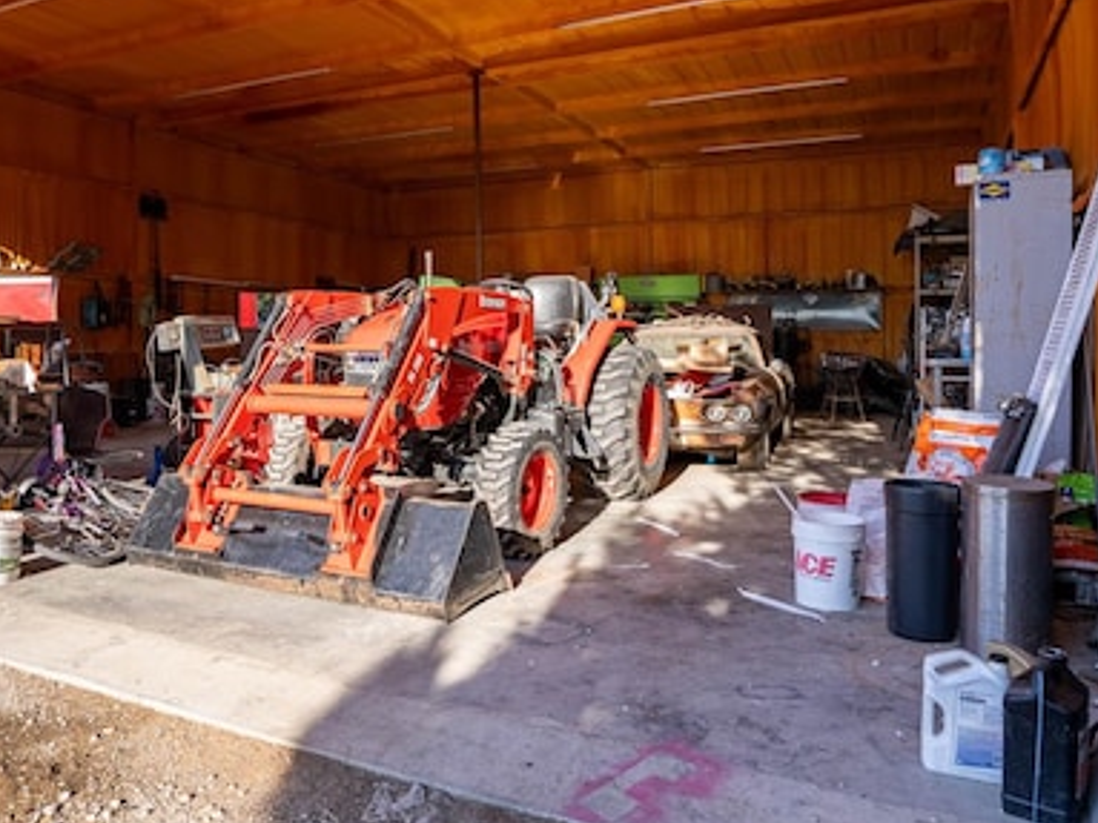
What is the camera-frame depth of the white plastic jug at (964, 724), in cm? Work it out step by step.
Edge pixels: (964, 649), (964, 779)
Physical span across the view ≈ 35.1 cm
Span in the image = 779 − 649 = 130 px
Focal length ≈ 900 px
Distance from the camera = focal length × physical span ÷ span in the image = 900 × 35.1 ÷ 130 = 243.0 cm
